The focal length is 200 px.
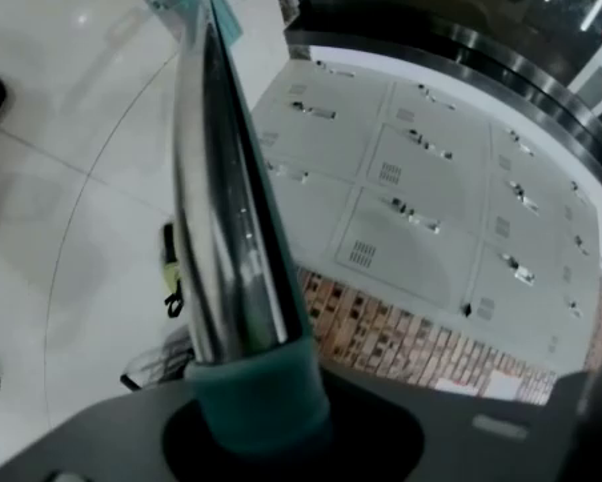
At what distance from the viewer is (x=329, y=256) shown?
22.24 inches

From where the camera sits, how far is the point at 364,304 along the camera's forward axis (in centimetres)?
90.3

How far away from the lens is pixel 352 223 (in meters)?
0.580

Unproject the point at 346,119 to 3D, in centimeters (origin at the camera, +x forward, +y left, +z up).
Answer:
(67.4, -16.7, 43.6)

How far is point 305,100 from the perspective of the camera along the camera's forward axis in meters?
0.716

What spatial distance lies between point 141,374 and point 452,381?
1.448 m

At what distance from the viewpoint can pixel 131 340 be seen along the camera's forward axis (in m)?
0.483

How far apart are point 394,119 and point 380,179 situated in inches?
10.73

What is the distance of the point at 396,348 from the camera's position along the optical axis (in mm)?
835

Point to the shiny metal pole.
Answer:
[224,199]

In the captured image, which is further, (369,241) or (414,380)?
(414,380)

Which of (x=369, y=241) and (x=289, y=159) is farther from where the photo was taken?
(x=289, y=159)

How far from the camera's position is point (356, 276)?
54.4cm

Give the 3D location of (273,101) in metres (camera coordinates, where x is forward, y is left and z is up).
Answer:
(0.732, 0.098, 0.560)

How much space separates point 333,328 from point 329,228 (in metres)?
0.547

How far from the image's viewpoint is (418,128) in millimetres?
641

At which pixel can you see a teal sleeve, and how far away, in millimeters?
(256, 390), 59 millimeters

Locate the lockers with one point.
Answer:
(426, 184)

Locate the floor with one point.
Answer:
(27,236)

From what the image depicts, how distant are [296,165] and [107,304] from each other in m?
0.705
